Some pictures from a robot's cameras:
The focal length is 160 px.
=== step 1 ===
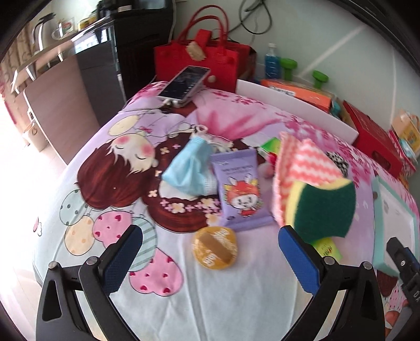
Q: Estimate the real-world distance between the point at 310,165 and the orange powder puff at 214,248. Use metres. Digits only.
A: 0.168
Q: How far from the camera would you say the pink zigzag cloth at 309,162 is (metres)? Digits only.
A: 0.194
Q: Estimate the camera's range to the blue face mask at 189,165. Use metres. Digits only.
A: 0.210
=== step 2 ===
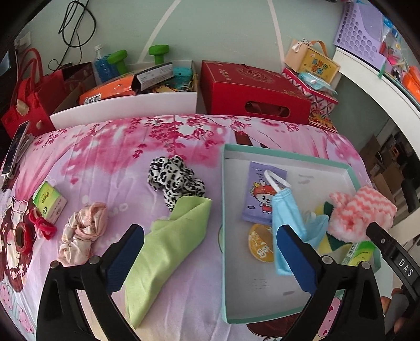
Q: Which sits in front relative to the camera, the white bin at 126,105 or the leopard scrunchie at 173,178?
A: leopard scrunchie
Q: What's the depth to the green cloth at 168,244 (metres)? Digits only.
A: 0.150
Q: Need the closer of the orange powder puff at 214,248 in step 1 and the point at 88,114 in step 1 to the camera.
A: orange powder puff at 214,248 in step 1
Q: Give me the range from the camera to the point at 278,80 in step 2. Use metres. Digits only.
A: 0.455
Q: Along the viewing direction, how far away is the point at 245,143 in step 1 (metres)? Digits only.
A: 0.284
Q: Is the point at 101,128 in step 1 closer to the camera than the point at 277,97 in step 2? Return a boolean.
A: True
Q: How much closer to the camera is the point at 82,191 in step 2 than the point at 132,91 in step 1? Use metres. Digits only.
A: 0.281
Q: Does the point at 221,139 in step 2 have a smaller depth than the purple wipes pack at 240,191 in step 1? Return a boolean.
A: False
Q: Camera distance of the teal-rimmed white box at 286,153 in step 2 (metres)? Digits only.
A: 0.248
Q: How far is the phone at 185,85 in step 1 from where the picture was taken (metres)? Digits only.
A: 0.349
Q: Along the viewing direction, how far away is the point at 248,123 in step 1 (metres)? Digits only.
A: 0.319
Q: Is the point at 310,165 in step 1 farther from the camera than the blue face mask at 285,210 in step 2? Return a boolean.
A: True
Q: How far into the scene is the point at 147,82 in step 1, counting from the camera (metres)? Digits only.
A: 0.503
